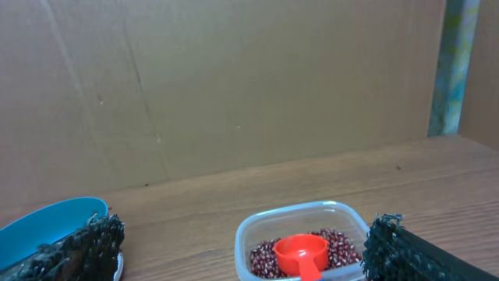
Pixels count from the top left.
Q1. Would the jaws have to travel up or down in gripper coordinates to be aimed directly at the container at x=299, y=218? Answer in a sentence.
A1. In gripper coordinates, pointing straight at the container at x=299, y=218 requires the gripper to move down.

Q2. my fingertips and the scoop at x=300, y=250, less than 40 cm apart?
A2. yep

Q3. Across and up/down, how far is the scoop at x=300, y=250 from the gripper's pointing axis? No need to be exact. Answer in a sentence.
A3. Aligning the claw with the scoop at x=300, y=250 in the gripper's frame takes 3 in right and 8 in down.

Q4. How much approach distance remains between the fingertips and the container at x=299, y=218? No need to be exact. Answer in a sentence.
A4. The approach depth from the fingertips to the container at x=299, y=218 is about 8 in.

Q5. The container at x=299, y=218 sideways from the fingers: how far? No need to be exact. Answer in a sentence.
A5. The left/right displacement of the container at x=299, y=218 relative to the tool tip is 3 in right.

